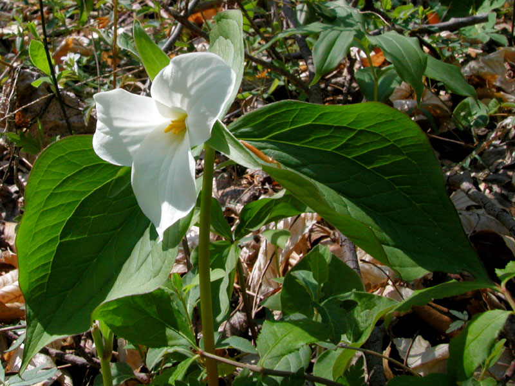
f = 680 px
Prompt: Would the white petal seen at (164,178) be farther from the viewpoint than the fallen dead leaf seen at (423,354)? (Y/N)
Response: N.

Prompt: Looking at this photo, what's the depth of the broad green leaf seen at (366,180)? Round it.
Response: 31 centimetres.

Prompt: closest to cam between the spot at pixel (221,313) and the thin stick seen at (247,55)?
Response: The spot at pixel (221,313).

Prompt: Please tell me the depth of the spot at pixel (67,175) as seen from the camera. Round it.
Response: 31 centimetres.

